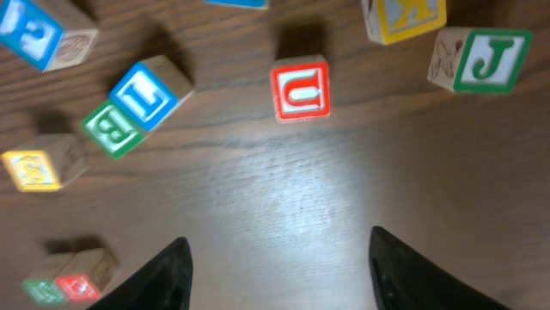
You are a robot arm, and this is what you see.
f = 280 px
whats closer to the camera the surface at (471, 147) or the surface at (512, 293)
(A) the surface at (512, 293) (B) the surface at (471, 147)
B

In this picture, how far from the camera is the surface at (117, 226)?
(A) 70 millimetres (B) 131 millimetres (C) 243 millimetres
C

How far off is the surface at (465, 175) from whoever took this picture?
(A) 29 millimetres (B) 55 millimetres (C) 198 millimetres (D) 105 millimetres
C

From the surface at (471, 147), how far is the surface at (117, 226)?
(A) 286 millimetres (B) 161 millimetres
A

